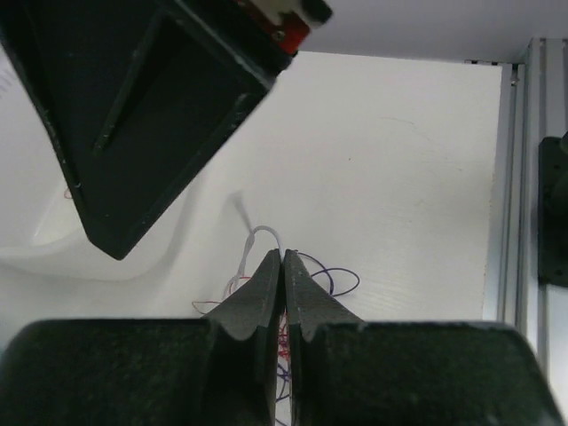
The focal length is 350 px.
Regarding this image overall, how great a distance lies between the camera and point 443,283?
38.1 centimetres

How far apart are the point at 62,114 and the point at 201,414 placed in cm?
8.6

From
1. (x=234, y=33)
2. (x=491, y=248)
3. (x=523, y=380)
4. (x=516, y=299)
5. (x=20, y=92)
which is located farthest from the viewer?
(x=20, y=92)

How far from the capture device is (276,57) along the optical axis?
77mm

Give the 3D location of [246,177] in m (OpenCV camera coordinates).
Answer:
(-0.057, -0.059, 0.497)

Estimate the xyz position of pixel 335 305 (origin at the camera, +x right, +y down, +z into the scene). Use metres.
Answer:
(0.013, 0.022, 0.088)

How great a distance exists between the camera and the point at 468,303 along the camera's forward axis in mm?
367

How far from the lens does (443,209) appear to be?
42.5 cm

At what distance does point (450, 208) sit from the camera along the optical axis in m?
0.425

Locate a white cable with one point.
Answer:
[252, 237]

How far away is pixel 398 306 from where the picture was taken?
376 mm

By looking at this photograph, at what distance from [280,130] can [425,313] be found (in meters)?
0.327

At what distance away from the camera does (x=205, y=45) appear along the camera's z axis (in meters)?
0.072

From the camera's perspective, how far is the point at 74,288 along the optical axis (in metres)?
0.449

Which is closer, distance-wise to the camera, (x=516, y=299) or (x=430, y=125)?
(x=516, y=299)

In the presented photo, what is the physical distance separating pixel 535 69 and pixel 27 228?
0.772 m

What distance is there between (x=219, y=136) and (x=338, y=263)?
34.4 cm
